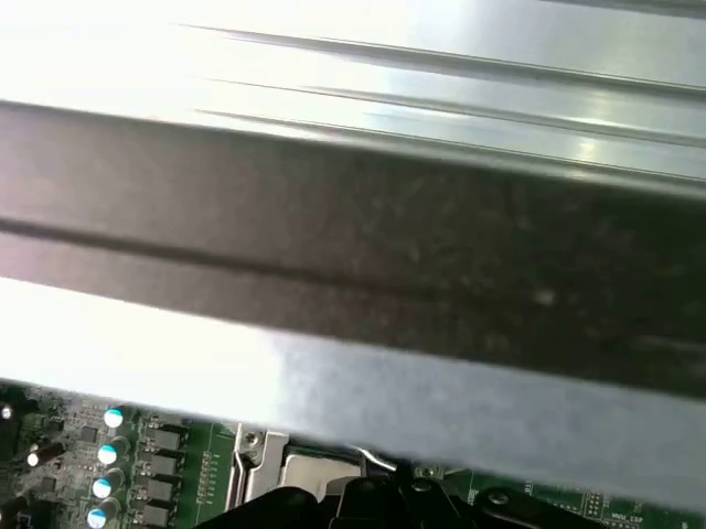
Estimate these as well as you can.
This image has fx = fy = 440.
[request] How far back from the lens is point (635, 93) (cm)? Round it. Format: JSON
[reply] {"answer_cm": 19}
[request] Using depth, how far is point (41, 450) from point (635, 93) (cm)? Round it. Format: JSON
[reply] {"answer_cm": 30}
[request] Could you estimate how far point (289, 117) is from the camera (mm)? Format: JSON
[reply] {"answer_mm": 209}
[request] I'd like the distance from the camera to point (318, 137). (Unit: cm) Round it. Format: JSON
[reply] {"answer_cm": 21}
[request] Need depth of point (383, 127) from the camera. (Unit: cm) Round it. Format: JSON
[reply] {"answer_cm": 20}
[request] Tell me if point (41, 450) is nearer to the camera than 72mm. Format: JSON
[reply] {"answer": false}
